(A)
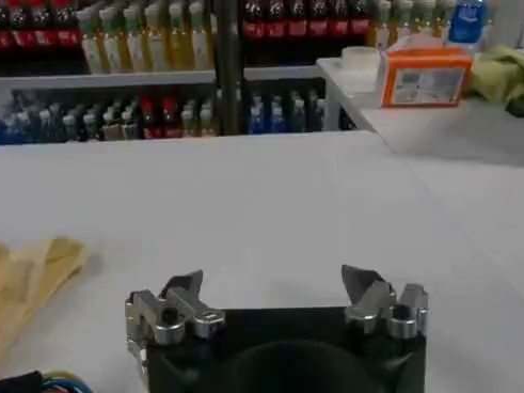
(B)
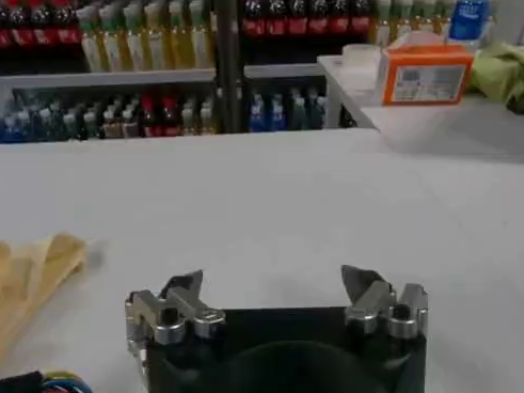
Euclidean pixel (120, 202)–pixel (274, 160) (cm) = 20.4
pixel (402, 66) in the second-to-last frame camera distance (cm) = 63.5
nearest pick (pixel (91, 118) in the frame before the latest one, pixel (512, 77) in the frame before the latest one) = pixel (512, 77) in the frame before the latest one
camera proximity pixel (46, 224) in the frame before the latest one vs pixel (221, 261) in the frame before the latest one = pixel (221, 261) in the frame before the latest one
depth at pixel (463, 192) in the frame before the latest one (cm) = 41.7
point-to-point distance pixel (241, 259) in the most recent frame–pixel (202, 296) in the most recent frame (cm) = 5.1
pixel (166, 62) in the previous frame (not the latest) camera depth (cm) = 122.5
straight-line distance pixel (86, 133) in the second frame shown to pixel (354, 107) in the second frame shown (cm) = 108.5
